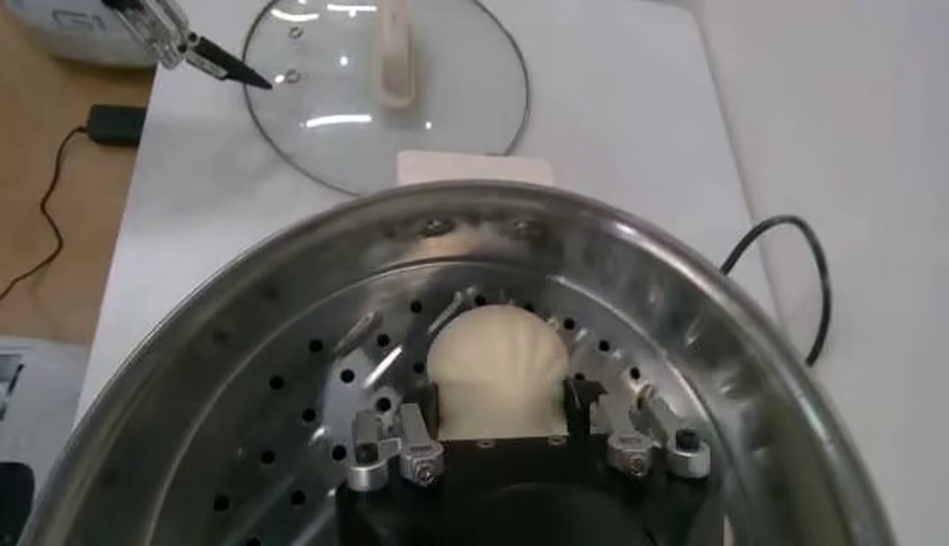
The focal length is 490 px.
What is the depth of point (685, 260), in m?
0.226
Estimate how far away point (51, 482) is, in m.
0.150
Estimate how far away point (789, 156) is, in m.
0.472
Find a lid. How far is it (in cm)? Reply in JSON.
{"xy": [396, 74], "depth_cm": 42.9}
